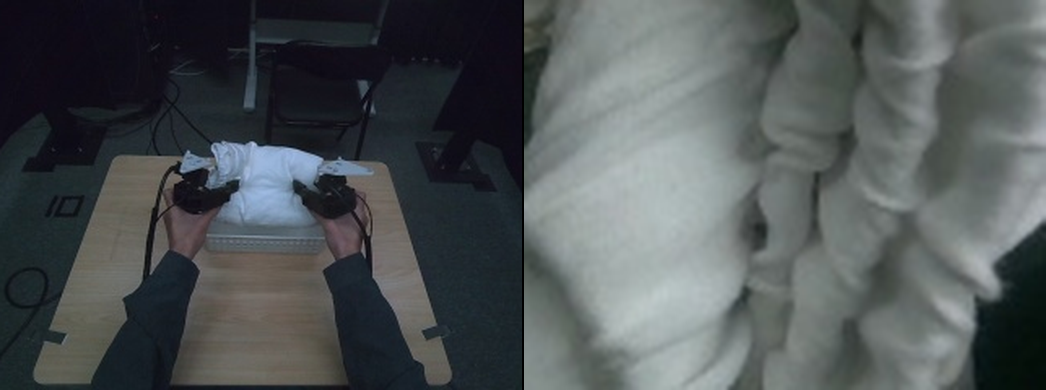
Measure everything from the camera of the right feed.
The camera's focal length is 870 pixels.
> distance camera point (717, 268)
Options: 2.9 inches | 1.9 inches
2.9 inches
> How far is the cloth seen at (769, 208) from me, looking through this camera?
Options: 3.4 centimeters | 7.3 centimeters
7.3 centimeters
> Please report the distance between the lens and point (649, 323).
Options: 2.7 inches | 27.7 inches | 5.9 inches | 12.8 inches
2.7 inches
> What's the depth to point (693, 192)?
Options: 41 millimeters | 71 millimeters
71 millimeters
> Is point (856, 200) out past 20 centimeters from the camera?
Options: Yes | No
No
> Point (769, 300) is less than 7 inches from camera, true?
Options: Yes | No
Yes
